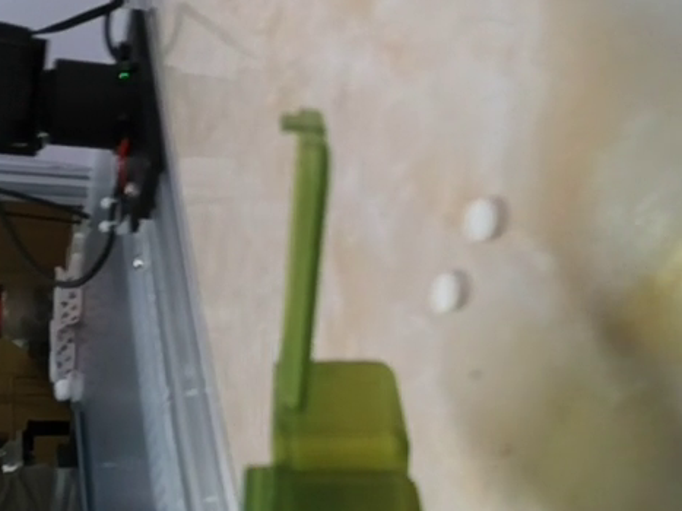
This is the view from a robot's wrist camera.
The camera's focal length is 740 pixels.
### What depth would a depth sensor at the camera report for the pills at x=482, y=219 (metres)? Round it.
About 0.15 m.

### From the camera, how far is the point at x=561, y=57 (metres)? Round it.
About 0.13 m.

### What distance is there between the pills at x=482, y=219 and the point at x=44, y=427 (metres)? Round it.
About 3.48 m.

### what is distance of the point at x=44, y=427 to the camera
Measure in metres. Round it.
About 3.24 m.

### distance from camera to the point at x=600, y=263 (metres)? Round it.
About 0.12 m.

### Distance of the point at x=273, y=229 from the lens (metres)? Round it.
About 0.26 m.

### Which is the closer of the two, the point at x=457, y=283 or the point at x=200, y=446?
The point at x=457, y=283.

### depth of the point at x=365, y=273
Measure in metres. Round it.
About 0.19 m.

